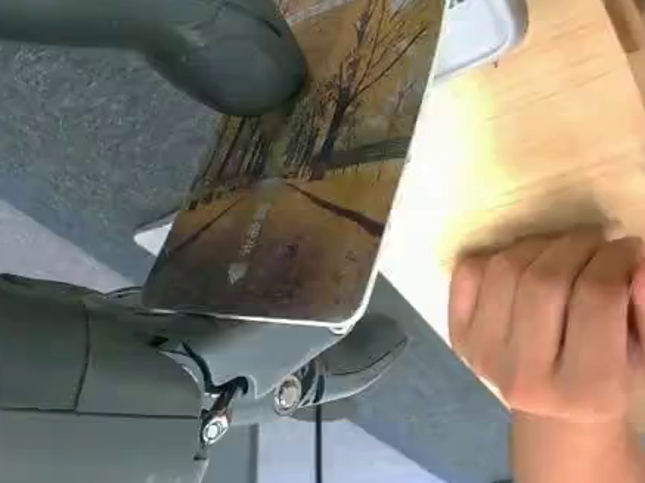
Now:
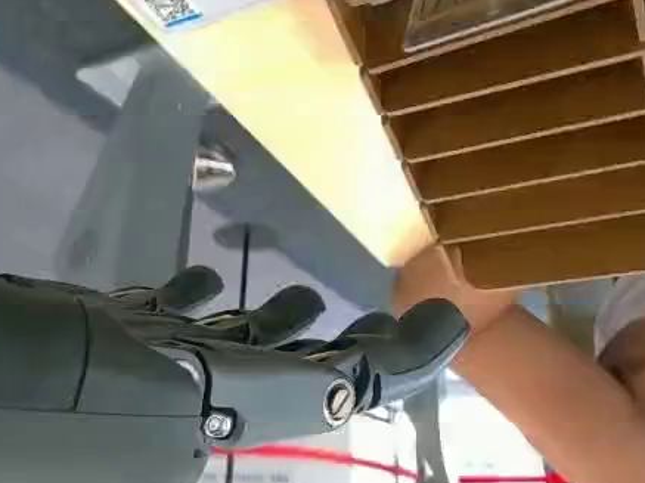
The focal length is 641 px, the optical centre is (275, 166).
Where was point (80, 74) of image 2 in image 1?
[137, 237]
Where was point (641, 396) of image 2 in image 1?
out of view
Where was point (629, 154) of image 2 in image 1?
out of view
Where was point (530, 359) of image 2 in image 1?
out of view
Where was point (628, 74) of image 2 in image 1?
out of view
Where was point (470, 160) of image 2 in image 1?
out of view
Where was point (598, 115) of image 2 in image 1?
out of view
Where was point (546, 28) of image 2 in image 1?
out of view
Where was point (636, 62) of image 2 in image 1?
out of view
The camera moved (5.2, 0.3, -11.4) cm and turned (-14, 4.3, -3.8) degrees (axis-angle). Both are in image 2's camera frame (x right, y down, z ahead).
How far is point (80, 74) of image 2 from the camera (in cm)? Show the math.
Same point in image 1: (137, 237)
Lens distortion: small
Without the rotation = (137, 237) rotated by (14, -4.3, 3.8) degrees = (86, 68)
Shift in x = 86 - 80 = 6 px, too small to triangulate
Estimated depth ≈ 173.0 cm
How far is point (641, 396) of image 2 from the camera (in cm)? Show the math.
Same point in image 1: out of view, so can't triangulate
Estimated depth ≈ 65.6 cm
